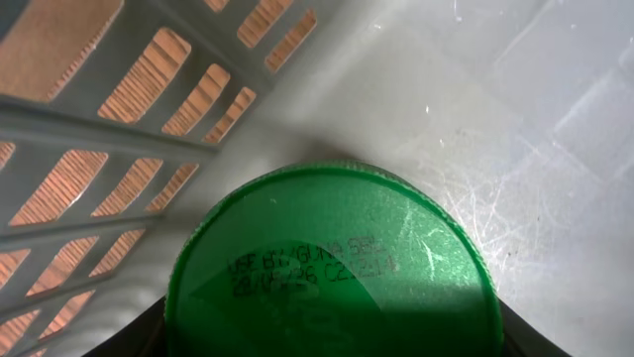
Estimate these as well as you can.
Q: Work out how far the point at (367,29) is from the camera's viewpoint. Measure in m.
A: 0.141
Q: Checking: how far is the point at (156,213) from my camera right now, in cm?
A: 13.8
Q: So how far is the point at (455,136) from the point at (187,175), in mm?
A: 116
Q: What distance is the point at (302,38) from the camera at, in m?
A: 0.135
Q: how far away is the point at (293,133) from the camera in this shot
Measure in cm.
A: 14.7
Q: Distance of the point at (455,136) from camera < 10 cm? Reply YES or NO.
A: NO.
